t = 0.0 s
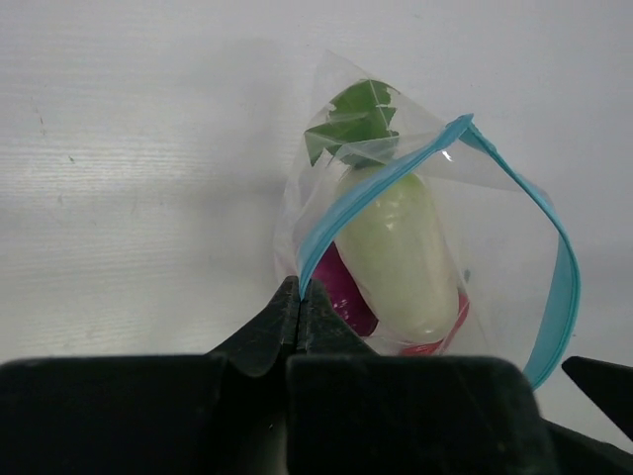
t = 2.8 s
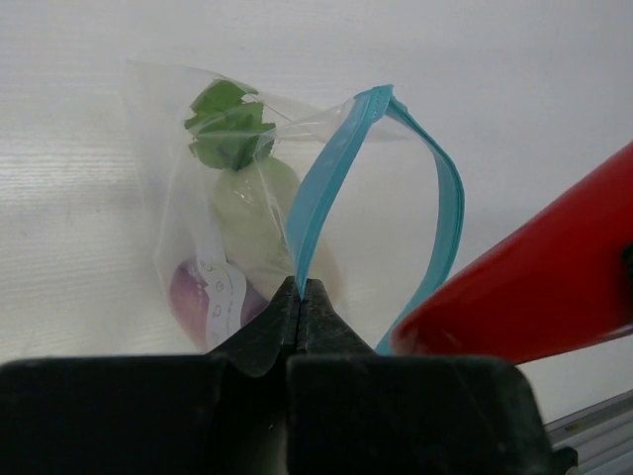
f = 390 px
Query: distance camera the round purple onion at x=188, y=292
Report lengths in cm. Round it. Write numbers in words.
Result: Twenty-eight centimetres
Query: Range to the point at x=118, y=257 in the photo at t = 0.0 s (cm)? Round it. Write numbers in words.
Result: Twenty-seven centimetres
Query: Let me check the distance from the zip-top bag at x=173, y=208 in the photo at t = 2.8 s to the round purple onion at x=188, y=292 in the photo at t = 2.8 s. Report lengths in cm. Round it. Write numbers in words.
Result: Six centimetres
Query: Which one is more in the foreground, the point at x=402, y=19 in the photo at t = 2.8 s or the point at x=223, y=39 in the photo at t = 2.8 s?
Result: The point at x=223, y=39 in the photo at t = 2.8 s
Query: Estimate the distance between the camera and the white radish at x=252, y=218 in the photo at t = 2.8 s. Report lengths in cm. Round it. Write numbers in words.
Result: Twenty-seven centimetres
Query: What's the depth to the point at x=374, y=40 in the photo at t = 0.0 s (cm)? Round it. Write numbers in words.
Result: Thirty centimetres
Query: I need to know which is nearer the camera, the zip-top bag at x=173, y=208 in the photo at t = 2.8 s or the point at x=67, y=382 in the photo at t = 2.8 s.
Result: The point at x=67, y=382 in the photo at t = 2.8 s
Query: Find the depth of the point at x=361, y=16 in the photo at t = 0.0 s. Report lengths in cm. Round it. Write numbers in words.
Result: Thirty centimetres
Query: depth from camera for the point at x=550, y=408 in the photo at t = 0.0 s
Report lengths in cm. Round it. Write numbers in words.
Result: Forty centimetres
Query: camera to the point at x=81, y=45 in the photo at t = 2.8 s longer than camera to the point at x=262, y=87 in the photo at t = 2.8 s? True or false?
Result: False
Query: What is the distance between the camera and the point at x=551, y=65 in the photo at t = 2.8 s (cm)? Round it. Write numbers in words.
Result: Forty-two centimetres
